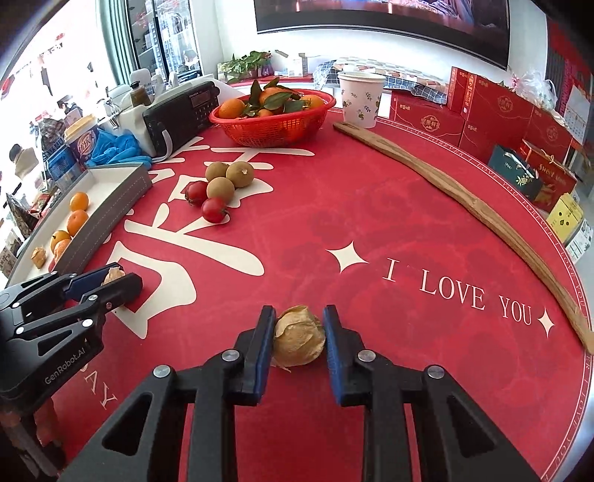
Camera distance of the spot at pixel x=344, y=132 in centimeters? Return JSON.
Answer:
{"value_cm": 28}
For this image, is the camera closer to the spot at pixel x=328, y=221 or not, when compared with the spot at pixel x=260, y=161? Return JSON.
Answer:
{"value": true}
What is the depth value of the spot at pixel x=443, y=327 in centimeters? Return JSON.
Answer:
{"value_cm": 12}
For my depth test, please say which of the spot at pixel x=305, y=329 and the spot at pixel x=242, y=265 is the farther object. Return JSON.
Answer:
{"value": "spot at pixel x=242, y=265"}
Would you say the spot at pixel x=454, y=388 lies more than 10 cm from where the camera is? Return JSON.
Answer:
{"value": false}
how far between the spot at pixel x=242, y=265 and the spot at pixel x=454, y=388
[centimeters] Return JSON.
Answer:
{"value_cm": 14}
